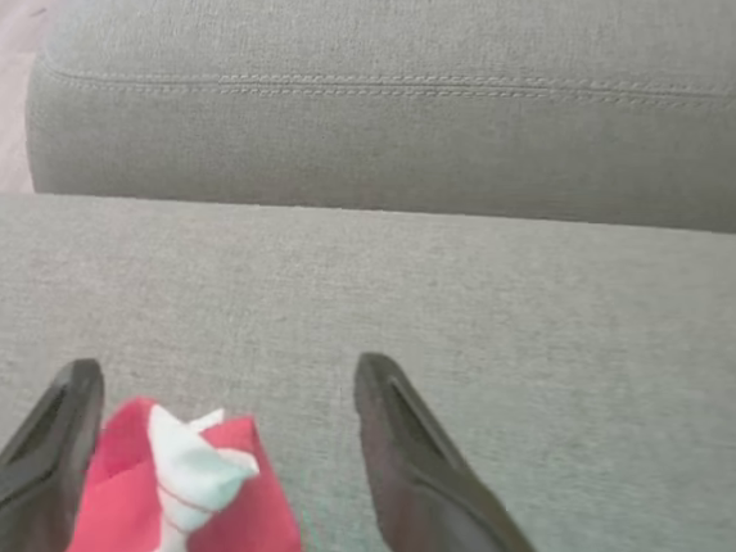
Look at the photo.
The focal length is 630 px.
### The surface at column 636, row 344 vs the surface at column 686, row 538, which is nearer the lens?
surface at column 686, row 538

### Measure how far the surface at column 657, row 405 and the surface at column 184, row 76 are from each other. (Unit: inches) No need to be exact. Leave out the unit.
13

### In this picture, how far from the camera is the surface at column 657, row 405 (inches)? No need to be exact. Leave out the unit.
7

